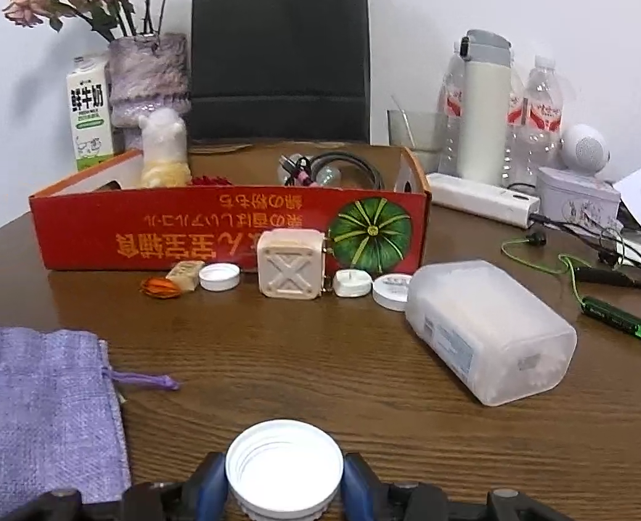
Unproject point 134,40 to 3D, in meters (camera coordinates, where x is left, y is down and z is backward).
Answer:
(0.261, -0.340, -0.585)

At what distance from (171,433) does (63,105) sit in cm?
82.2

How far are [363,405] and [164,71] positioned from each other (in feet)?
1.971

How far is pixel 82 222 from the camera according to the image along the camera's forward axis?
1.116 ft

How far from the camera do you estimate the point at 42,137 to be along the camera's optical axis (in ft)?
2.619

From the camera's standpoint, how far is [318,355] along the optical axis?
251 mm

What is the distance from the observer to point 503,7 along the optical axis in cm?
60.5

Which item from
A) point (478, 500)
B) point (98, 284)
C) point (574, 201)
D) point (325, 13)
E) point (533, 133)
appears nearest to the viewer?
point (478, 500)

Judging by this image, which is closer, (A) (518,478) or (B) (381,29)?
(A) (518,478)

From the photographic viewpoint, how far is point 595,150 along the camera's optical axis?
601 millimetres

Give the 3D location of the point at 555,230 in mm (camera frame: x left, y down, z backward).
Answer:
(-276, -46, -493)

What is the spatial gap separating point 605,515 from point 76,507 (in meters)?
0.195

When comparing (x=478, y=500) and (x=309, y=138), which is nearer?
(x=478, y=500)

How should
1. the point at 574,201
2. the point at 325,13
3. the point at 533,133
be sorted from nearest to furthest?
1. the point at 574,201
2. the point at 325,13
3. the point at 533,133

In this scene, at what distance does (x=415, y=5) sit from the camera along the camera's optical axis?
2.072ft

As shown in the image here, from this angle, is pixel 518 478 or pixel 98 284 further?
pixel 98 284

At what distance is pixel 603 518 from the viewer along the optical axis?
0.469 ft

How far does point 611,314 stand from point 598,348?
4.1cm

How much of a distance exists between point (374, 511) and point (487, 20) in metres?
0.736

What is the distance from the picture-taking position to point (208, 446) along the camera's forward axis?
183mm

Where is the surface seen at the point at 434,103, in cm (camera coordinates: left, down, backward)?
(-18.1, -25.4, -68.8)

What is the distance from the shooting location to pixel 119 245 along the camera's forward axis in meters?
0.346

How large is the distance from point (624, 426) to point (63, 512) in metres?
0.251
